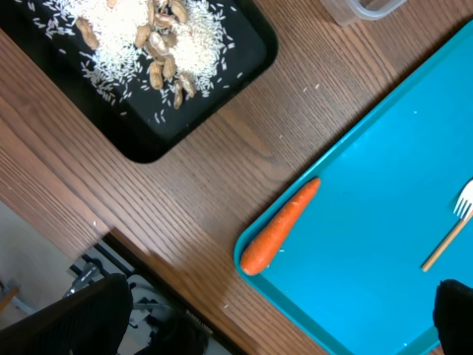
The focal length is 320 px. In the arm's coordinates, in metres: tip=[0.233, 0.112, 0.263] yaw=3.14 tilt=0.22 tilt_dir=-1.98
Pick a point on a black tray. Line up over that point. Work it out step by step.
Black tray: pixel (141, 137)
Where the gripper would land: (262, 147)
Error right in the picture ≈ -0.130 m
Error up in the picture ≈ 0.012 m
Picture right, in the arm's axes = (cos(yaw), sin(yaw)) = (cos(3.14), sin(3.14)) = (-1.000, 0.002)
Picture up, in the arm's axes = (-sin(yaw), cos(yaw)) = (-0.002, -1.000)
Move = error right · picture right + error up · picture up = -0.130 · (-1.000, 0.002) + 0.012 · (-0.002, -1.000) = (0.130, -0.012) m
Goal = tip + move = (0.233, 0.112) + (0.130, -0.012) = (0.363, 0.100) m
Length of the move = √(0.130² + (-0.012)²) = 0.131 m
Already lined up (within 0.02 m)? 0.131 ≥ 0.02, so no
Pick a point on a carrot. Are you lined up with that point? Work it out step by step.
Carrot: pixel (259, 252)
Where the gripper would land: (262, 147)
Error right in the picture ≈ -0.005 m
Error up in the picture ≈ -0.115 m
Picture right, in the arm's axes = (cos(yaw), sin(yaw)) = (cos(3.14), sin(3.14)) = (-1.000, 0.002)
Picture up, in the arm's axes = (-sin(yaw), cos(yaw)) = (-0.002, -1.000)
Move = error right · picture right + error up · picture up = -0.005 · (-1.000, 0.002) + (-0.115) · (-0.002, -1.000) = (0.005, 0.115) m
Goal = tip + move = (0.233, 0.112) + (0.005, 0.115) = (0.238, 0.227) m
Length of the move = √(0.005² + 0.115²) = 0.115 m
Lined up (within 0.02 m)? 0.115 ≥ 0.02, so no
